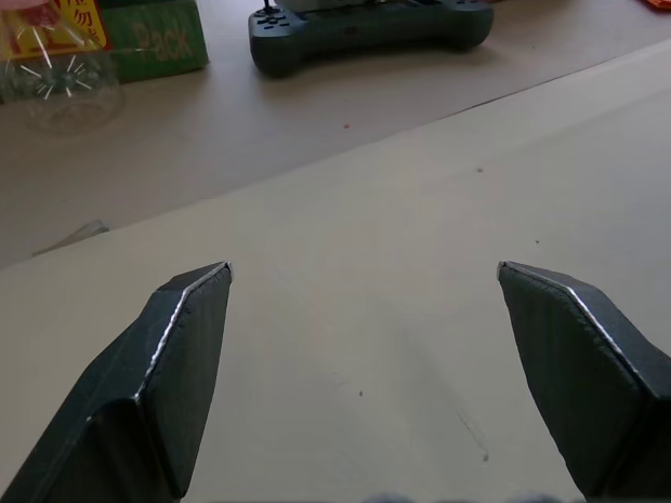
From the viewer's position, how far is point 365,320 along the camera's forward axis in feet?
0.61

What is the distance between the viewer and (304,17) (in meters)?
0.35

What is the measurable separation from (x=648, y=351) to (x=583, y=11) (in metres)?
0.52

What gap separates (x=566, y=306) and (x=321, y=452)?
0.335 feet

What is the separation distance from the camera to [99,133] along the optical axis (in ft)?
1.01

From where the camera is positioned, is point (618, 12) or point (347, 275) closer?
point (347, 275)

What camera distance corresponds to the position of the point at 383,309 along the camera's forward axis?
188 mm

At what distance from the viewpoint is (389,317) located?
18.5cm

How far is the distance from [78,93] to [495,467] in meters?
0.34

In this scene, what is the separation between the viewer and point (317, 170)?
26.9cm

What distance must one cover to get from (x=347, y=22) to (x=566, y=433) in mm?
357

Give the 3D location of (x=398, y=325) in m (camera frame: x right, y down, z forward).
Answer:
(0.027, 0.031, 0.182)

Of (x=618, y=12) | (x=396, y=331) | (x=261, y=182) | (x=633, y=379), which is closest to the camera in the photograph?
(x=633, y=379)

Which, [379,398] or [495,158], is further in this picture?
[495,158]

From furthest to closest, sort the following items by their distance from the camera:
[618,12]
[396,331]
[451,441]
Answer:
[618,12]
[396,331]
[451,441]

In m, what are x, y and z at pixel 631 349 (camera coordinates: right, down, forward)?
(0.045, 0.015, 0.064)

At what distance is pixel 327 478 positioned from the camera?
0.456ft

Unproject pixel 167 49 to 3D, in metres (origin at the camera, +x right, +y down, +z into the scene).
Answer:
(-0.136, -0.164, 0.340)

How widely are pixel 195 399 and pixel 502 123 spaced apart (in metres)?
0.29

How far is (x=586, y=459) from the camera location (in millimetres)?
71

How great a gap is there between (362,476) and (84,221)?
201mm

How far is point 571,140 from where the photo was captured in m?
0.28

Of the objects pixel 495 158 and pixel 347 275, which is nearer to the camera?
pixel 347 275
